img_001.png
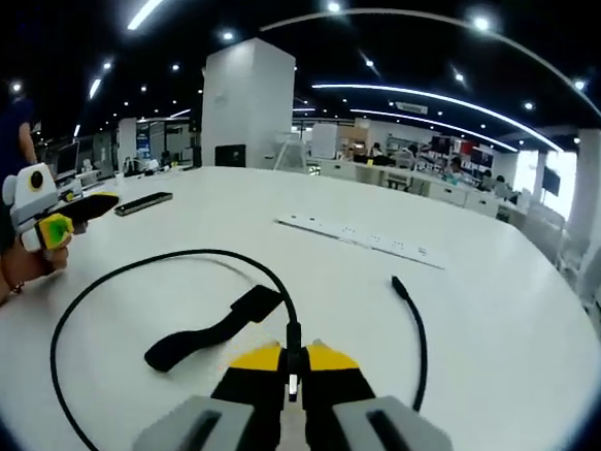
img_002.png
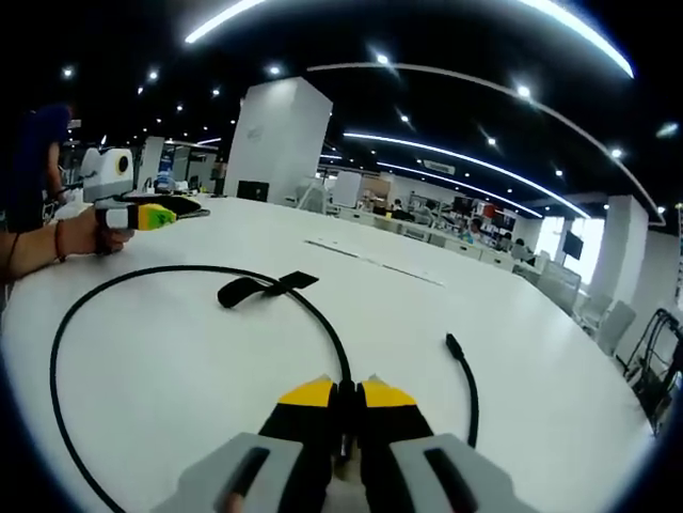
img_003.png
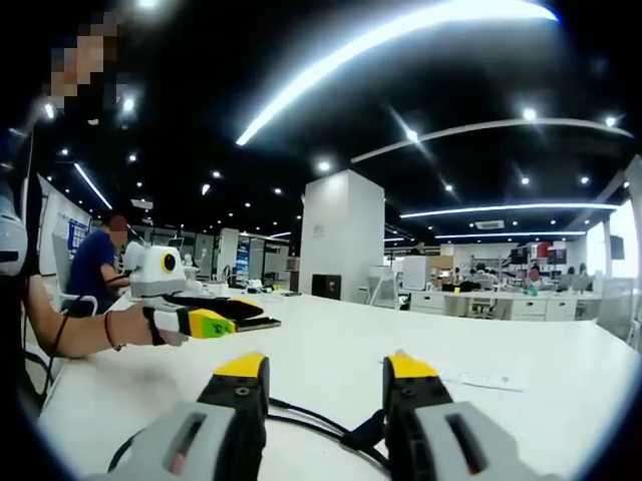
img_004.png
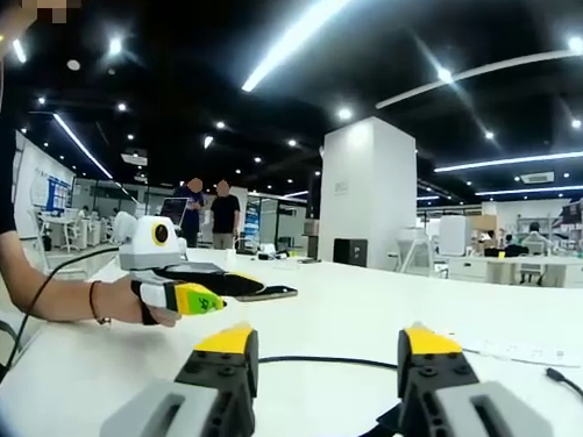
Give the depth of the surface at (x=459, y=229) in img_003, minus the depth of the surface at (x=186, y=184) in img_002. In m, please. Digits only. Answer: 3.8
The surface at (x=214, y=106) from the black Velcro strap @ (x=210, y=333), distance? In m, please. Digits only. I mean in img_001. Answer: 3.3
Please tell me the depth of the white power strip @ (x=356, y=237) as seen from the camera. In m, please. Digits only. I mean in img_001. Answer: 0.3
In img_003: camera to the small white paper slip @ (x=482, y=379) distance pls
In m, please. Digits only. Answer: 0.2
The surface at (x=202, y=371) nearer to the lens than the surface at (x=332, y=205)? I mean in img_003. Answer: Yes
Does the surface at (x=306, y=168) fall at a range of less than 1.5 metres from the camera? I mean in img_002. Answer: No
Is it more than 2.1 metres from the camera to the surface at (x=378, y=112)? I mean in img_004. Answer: Yes
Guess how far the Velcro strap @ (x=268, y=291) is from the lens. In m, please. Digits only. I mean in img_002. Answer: 0.2
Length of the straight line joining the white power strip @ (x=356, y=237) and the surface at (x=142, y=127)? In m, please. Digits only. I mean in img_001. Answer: 7.0
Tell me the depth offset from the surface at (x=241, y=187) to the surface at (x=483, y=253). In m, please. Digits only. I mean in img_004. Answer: -3.6
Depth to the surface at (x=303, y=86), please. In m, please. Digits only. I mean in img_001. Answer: 4.4
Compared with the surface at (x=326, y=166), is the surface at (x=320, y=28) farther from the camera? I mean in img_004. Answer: No
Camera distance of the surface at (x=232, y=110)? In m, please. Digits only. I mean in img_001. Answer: 2.5
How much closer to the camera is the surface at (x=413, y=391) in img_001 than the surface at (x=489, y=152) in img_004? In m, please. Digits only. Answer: 3.1
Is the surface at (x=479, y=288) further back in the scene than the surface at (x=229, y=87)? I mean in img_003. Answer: Yes
